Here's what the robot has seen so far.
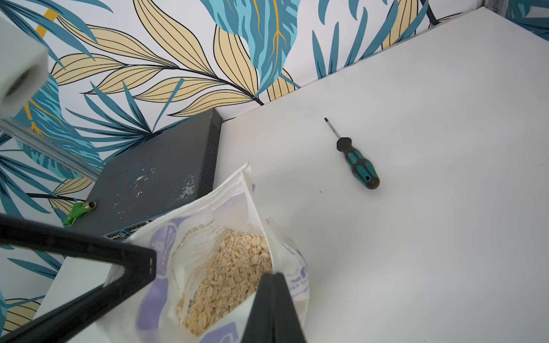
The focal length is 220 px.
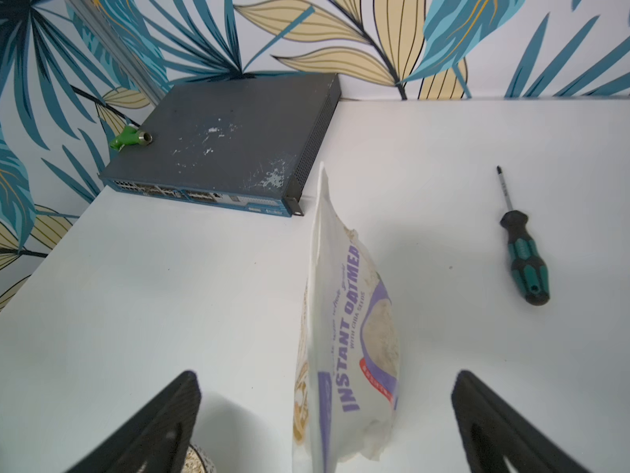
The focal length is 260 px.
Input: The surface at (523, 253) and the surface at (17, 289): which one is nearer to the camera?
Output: surface at (523, 253)
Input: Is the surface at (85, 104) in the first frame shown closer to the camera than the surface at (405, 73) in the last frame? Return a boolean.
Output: false
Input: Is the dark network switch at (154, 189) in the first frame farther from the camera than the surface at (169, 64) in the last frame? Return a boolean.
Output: false
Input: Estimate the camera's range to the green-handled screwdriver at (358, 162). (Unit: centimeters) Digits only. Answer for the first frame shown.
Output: 33.3
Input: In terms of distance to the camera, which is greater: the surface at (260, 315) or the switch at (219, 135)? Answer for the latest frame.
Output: switch at (219, 135)
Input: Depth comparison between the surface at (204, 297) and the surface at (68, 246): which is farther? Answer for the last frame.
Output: surface at (68, 246)
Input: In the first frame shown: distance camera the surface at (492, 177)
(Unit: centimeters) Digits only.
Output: 27.4
